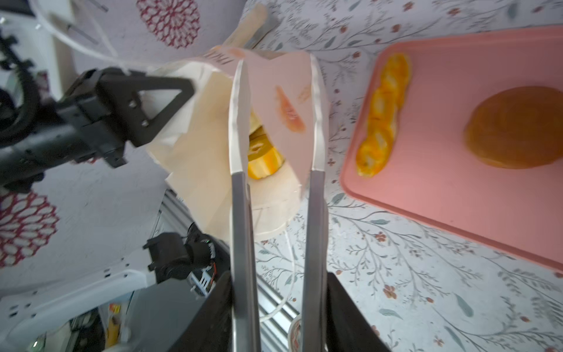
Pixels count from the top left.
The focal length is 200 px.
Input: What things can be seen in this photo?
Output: There is a pink tray holding a yellow lumpy item and a brown rounded item, an open cream bag with something yellow inside, a leafy patterned cloth, black and white robot arm parts, and the gripper's fingers.
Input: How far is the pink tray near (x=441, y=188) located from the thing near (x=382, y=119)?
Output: 12.8cm
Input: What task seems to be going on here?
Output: A robot seems to be moving items between a bag and a tray.
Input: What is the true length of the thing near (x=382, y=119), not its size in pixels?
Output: 19.7cm
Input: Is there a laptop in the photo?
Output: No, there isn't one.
